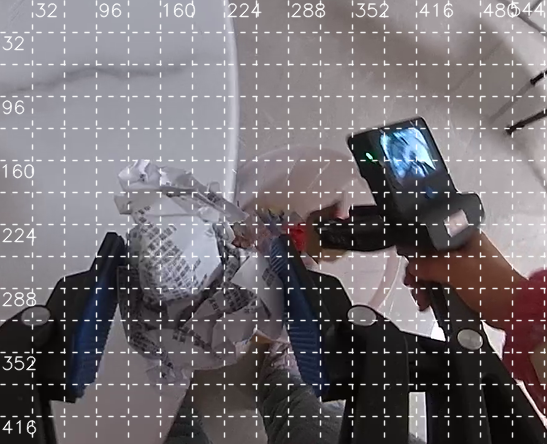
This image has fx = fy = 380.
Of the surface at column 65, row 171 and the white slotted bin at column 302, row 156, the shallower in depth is the surface at column 65, row 171.
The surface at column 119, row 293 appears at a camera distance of 102 mm.
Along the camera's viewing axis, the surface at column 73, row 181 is 199 mm out.
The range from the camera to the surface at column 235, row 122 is 229 mm.
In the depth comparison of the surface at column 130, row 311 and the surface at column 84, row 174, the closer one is the surface at column 130, row 311.
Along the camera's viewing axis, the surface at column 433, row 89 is 1219 mm out.
